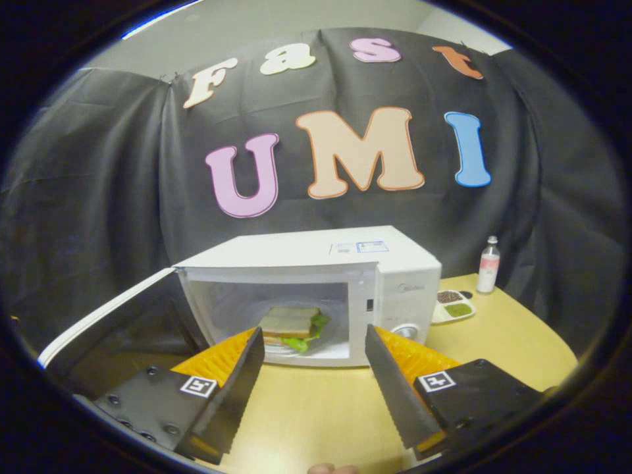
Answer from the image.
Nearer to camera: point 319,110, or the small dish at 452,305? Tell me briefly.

It's the small dish at 452,305.

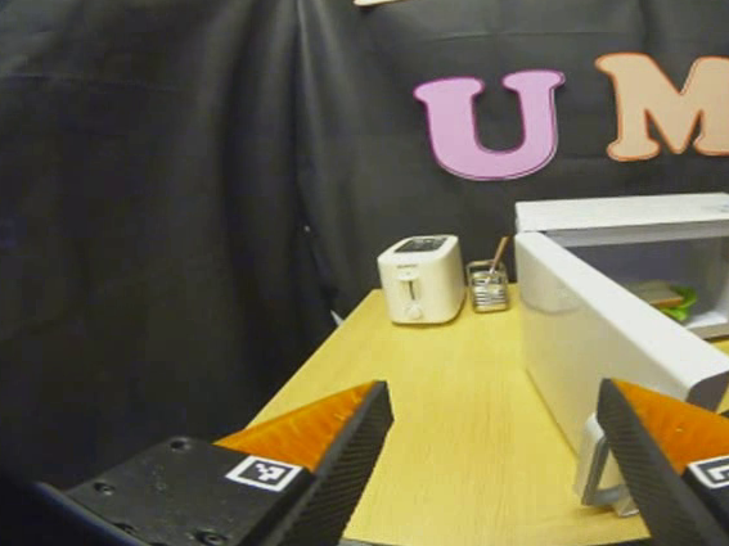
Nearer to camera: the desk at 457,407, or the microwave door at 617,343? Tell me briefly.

It's the microwave door.

